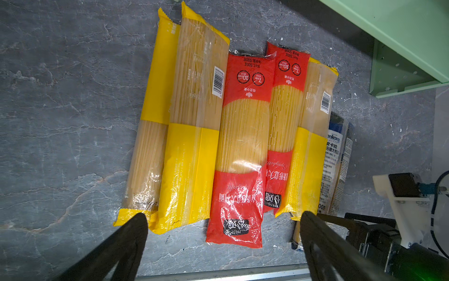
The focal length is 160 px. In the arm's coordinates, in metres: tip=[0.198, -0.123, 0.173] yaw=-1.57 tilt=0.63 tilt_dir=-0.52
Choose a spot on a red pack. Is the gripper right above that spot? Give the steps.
Red pack: at (239, 187)
Where the gripper would land: (193, 182)
Offset right in the image ~ 0.070 m
Offset up in the image ~ -0.014 m
Image right, in the arm's axes = (cos(yaw), sin(yaw)) = (cos(-1.57), sin(-1.57)) = (0.001, -1.000)
Image up, in the arm's axes = (-sin(yaw), cos(yaw)) = (1.000, 0.001)
Move = offset right * image right + offset up * image up = 0.070 * (0.001, -1.000) + (-0.014) * (1.000, 0.001) = (-0.014, -0.070) m
New position = tip + move = (0.198, -0.123) + (-0.014, -0.070) = (0.184, -0.193) m
Length of the move = sqrt((-0.014)**2 + (-0.070)**2) = 0.071 m
Lined up (within 0.02 m)? 0.071 >= 0.02, so no
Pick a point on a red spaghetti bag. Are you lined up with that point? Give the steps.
Red spaghetti bag: at (292, 61)
Where the gripper would land: (193, 182)
Offset right in the image ~ 0.175 m
Offset up in the image ~ 0.187 m
Image right, in the arm's axes = (cos(yaw), sin(yaw)) = (cos(-1.57), sin(-1.57)) = (0.001, -1.000)
Image up, in the arm's axes = (-sin(yaw), cos(yaw)) = (1.000, 0.001)
Move = offset right * image right + offset up * image up = 0.175 * (0.001, -1.000) + 0.187 * (1.000, 0.001) = (0.187, -0.175) m
New position = tip + move = (0.198, -0.123) + (0.187, -0.175) = (0.385, -0.298) m
Length of the move = sqrt(0.187**2 + (-0.175)**2) = 0.256 m
Lined up (within 0.02 m)? 0.256 >= 0.02, so no
